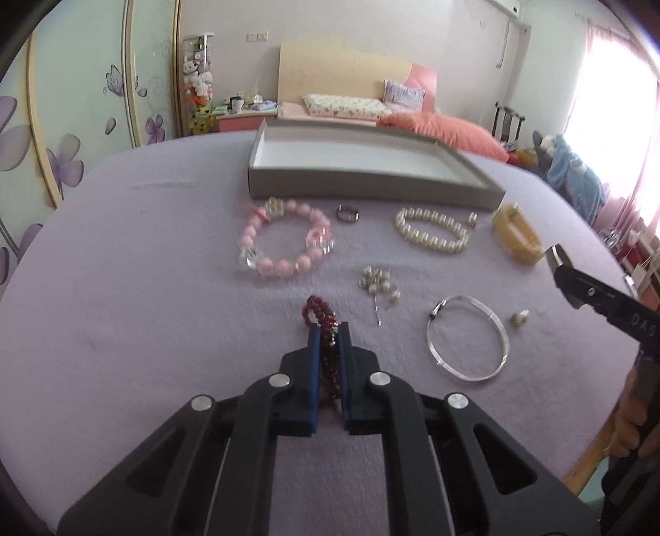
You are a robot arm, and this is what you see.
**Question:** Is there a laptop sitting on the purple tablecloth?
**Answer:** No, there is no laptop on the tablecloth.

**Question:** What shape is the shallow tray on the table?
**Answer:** The shallow tray is rectangular.

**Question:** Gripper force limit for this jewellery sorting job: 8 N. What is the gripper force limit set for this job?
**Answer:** 8 N

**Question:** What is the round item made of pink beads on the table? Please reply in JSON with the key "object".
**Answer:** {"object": "bracelet"}

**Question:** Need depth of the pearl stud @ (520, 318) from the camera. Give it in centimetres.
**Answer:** 16.7

